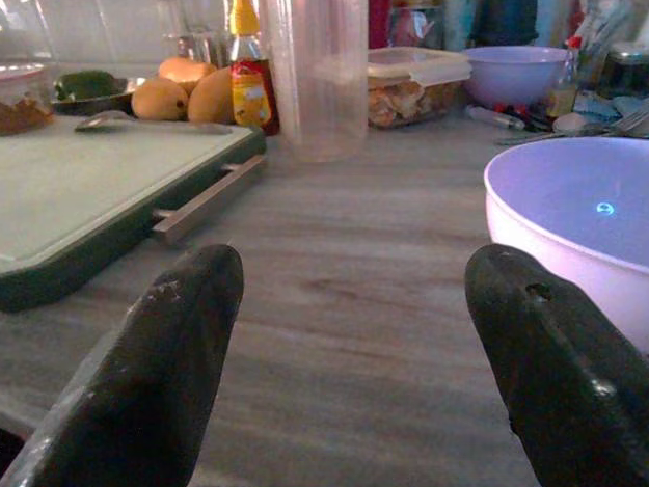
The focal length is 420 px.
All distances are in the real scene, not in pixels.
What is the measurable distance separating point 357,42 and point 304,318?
0.851 feet

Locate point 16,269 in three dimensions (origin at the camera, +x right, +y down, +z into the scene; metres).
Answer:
(-0.161, 0.014, 0.221)

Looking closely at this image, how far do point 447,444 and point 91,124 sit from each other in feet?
1.494

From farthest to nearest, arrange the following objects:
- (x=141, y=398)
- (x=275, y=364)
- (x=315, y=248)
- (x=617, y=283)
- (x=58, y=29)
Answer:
(x=58, y=29) > (x=315, y=248) > (x=275, y=364) > (x=617, y=283) > (x=141, y=398)

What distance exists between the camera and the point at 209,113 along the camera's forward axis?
475 millimetres

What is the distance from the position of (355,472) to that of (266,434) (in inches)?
1.41

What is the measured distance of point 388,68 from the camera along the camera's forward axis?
16.65 inches

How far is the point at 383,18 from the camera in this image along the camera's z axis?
557mm

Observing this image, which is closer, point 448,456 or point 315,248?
point 448,456

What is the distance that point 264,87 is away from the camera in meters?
0.449

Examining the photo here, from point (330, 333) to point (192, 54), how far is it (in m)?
0.563

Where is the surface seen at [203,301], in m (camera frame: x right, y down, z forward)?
(-0.021, 0.010, 0.074)

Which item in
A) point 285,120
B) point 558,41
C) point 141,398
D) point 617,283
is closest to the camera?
point 141,398

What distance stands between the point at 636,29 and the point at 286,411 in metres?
0.610

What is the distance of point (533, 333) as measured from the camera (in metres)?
0.068

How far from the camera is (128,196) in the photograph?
0.971 ft

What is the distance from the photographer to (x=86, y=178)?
0.334 metres

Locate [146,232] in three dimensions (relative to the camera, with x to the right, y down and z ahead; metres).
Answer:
(-0.119, -0.008, 0.284)

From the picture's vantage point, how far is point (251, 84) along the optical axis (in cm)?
44.7

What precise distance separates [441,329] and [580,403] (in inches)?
5.53

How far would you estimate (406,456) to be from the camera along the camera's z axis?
0.482 ft

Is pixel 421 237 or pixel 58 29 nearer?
pixel 421 237

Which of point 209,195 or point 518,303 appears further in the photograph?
point 209,195
